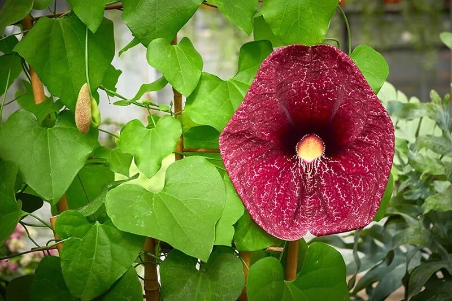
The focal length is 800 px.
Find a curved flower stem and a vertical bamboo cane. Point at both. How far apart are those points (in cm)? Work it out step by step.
Curved flower stem: pixel (347, 29), depth ~ 70.0 cm
Vertical bamboo cane: pixel (38, 100), depth ~ 73.1 cm
Gap across the image ~ 28.6 cm
Depth gap = 73.1 - 70.0 = 3.1 cm
Distance = sqrt(gap across the image**2 + depth gap**2) = sqrt(28.6**2 + 3.1**2) = 28.8 cm
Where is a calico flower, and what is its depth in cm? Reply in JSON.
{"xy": [309, 144], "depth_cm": 69.2}
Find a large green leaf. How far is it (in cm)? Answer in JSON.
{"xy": [174, 206], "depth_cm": 66.0}
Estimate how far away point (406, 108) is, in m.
0.96
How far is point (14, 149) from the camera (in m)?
0.69
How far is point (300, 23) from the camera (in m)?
0.67
